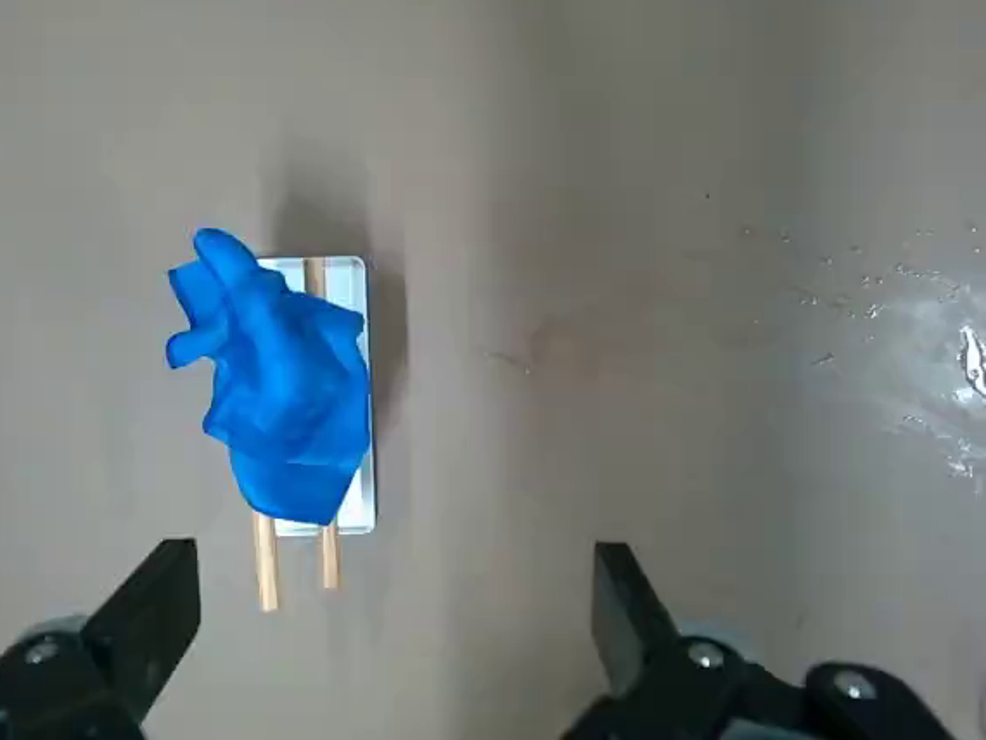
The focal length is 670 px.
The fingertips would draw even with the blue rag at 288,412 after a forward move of ten inches.
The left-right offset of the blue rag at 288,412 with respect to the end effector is three inches left.
